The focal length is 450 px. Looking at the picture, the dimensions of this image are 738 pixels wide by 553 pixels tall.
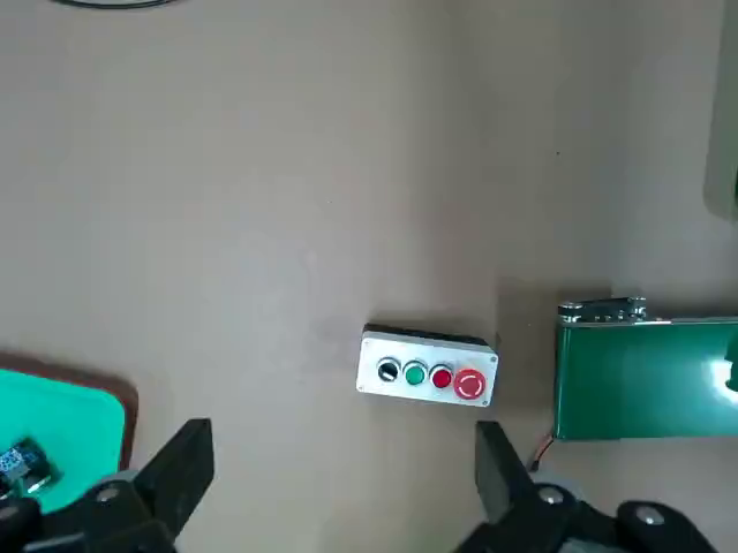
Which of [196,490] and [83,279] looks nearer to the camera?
[196,490]

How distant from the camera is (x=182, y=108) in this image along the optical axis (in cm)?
56.4

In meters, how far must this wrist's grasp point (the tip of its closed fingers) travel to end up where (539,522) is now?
0.081

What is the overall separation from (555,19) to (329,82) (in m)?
0.291

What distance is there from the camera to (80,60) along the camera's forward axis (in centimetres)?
55.4

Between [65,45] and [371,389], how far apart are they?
573 mm

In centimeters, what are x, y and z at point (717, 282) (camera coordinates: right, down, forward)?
(47.6, 0.0, 60.7)

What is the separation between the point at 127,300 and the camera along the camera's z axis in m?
0.605

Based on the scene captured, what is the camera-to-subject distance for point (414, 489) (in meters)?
0.656

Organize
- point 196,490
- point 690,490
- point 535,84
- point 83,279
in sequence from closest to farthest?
1. point 196,490
2. point 535,84
3. point 83,279
4. point 690,490

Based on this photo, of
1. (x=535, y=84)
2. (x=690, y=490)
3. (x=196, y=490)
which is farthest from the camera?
(x=690, y=490)

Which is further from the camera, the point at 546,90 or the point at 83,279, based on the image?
the point at 83,279

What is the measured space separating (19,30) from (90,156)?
0.538 ft

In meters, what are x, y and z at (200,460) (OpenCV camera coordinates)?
(-0.051, 0.053, 0.133)

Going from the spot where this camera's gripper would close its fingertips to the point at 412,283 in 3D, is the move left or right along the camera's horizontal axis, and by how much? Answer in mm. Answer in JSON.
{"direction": "right", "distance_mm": 64}

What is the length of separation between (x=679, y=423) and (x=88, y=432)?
0.803m

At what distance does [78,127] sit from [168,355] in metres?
0.319

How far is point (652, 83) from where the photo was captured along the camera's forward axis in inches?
22.16

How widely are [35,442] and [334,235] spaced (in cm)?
52.1

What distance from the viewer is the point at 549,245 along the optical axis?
0.598 metres

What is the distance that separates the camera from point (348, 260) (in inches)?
23.57

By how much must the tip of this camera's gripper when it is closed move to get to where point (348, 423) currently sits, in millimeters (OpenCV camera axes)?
(-23, 150, 482)

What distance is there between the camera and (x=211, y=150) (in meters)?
0.573

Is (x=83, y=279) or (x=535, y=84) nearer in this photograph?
(x=535, y=84)

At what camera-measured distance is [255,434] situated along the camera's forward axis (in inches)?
25.19

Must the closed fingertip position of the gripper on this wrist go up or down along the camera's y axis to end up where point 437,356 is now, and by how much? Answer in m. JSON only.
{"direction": "down", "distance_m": 0.040}

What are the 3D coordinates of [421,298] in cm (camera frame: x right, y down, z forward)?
(6.9, 2.2, 60.8)
